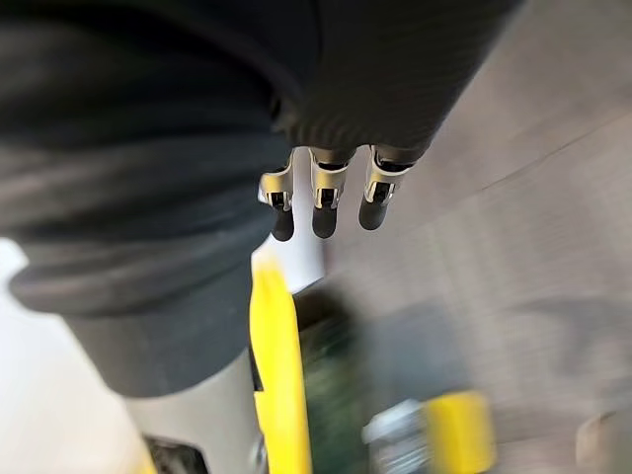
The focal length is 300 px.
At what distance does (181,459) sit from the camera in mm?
69

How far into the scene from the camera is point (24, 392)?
14.37 inches

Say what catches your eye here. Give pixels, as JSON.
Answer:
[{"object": "lid", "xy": [276, 376]}]

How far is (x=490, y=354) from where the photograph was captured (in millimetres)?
524

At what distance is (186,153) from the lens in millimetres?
48

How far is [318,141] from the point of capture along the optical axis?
85mm

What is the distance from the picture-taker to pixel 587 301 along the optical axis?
46.5cm

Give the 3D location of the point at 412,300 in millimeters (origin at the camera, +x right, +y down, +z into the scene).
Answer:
(226, 110, 645)

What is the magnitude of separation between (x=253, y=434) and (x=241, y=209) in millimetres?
63

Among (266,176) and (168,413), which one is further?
(266,176)

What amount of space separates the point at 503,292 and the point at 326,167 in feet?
1.79

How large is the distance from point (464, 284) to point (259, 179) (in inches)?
24.48

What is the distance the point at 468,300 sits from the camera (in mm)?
575

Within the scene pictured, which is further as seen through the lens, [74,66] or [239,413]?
[239,413]

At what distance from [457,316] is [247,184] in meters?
0.62

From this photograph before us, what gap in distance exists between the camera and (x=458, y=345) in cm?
56.1

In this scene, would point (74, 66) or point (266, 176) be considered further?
point (266, 176)

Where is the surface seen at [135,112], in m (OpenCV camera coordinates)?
(-0.024, -0.019, 0.042)
